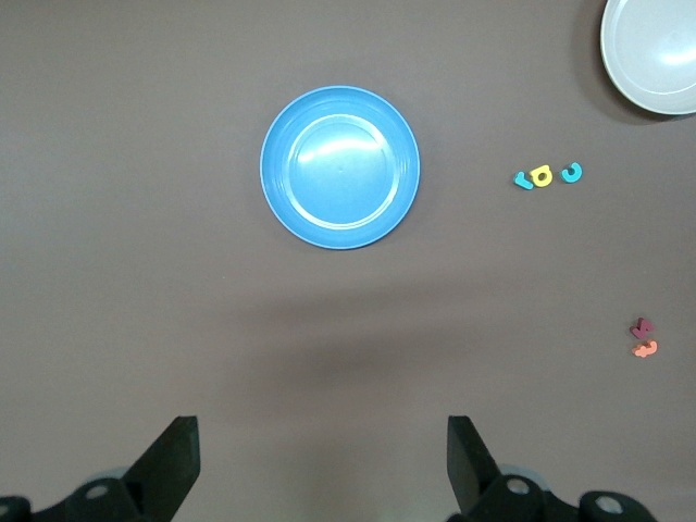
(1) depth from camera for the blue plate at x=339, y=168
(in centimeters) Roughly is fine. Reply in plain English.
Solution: About 54cm.
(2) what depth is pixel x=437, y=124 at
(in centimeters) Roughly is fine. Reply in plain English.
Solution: I'd say 53cm.
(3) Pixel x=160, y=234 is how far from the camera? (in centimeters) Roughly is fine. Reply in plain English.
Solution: Depth: 56cm.
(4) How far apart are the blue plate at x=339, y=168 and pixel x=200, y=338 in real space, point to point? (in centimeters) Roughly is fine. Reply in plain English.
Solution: Just about 30cm.
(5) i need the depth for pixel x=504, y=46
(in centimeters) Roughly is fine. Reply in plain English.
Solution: Pixel x=504, y=46 sits about 52cm away.
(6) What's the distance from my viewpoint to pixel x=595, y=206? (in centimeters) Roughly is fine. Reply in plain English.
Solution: Depth: 55cm.
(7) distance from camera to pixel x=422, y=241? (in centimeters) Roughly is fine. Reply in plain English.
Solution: The camera is 56cm from pixel x=422, y=241.
